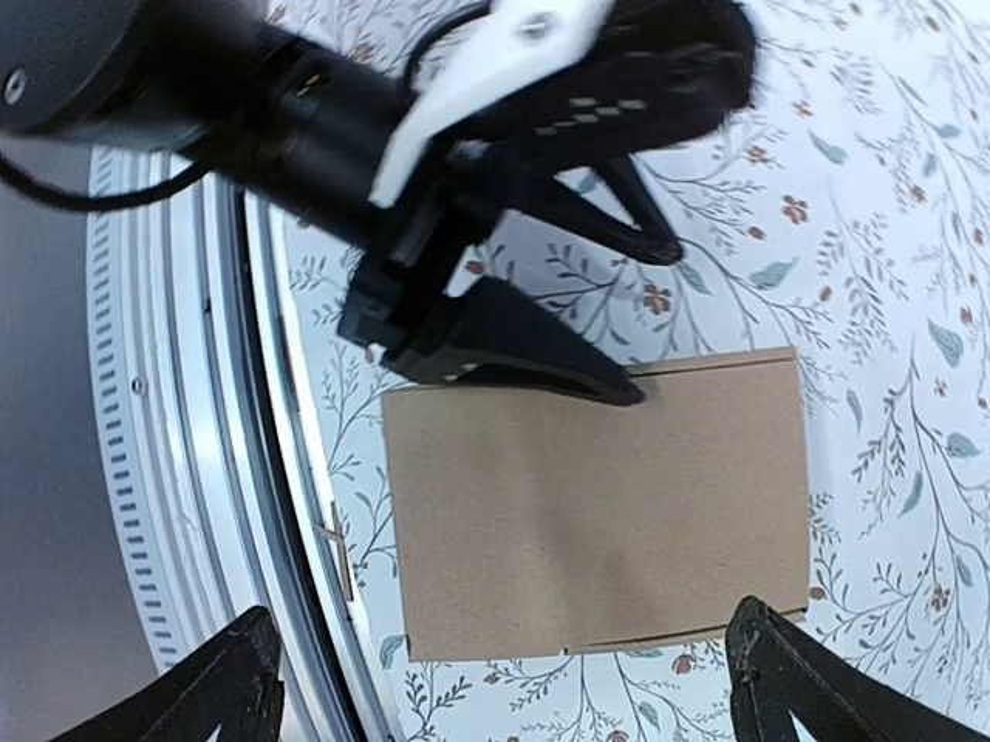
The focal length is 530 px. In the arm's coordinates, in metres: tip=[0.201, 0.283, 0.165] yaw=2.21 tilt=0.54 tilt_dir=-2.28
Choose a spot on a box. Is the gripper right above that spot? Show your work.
Box: at (565, 524)
Where the gripper would land: (536, 535)
Offset right in the image ≈ 0.011 m
Offset up in the image ≈ 0.003 m
Image right, in the arm's axes = (cos(yaw), sin(yaw)) = (cos(2.21), sin(2.21)) = (-0.597, 0.803)
Image up, in the arm's axes = (-sin(yaw), cos(yaw)) = (-0.803, -0.597)
Move = offset right * image right + offset up * image up = 0.011 * (-0.597, 0.803) + 0.003 * (-0.803, -0.597) = (-0.009, 0.007) m
Target = tip + move = (0.201, 0.283) + (-0.009, 0.007) = (0.192, 0.290) m
Distance to move = sqrt((-0.009)^2 + 0.007^2) = 0.011 m
Lined up (within 0.02 m)? 0.011 < 0.02, so yes
